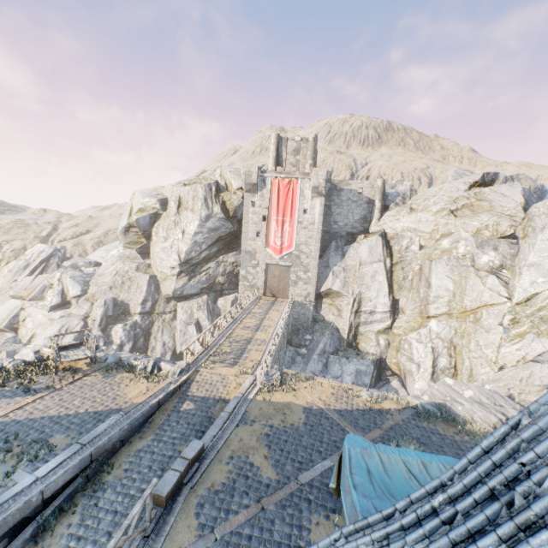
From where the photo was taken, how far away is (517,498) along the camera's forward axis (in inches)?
96.3

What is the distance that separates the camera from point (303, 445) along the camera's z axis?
400 inches

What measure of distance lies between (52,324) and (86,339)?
76.0 ft

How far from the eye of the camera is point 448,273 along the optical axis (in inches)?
915

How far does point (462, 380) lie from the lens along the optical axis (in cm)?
1947

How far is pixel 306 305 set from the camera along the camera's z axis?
105 ft

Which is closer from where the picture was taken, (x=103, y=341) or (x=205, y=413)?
(x=205, y=413)

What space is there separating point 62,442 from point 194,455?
191 inches

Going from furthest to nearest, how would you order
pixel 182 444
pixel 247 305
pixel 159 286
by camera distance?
pixel 159 286 > pixel 247 305 > pixel 182 444

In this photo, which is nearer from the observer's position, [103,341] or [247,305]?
[247,305]

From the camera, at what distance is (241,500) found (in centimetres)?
791

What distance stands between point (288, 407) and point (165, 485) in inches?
235

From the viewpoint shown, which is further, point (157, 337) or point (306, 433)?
point (157, 337)

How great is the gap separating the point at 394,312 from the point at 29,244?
198 ft

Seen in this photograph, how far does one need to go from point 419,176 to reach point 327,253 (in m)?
41.9

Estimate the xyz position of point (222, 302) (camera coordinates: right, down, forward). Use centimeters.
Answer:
(-646, 358, 3416)

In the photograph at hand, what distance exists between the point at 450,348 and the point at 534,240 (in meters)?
9.76

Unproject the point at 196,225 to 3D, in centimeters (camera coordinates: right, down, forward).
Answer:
(-915, -571, 3234)

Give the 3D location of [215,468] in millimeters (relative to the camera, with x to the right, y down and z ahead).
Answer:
(-1905, 6326, 8898)

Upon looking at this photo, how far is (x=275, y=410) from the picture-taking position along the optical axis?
12.0m

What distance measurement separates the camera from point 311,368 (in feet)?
89.8

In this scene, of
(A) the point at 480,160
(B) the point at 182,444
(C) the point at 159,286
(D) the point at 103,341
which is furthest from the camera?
(A) the point at 480,160

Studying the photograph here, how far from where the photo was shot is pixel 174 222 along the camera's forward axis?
34188 millimetres
